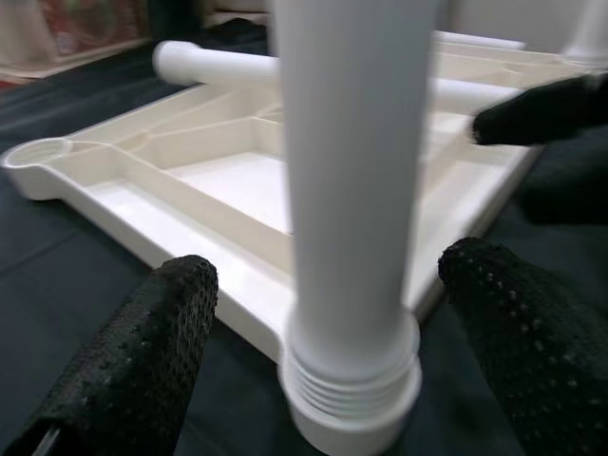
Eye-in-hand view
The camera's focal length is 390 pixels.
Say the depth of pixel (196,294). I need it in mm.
85 millimetres
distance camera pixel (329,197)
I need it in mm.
84 millimetres
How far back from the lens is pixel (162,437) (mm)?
65 millimetres
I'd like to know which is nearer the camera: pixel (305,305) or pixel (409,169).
pixel (409,169)
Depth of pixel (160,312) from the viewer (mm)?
69 millimetres
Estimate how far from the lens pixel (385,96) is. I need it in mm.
74 millimetres
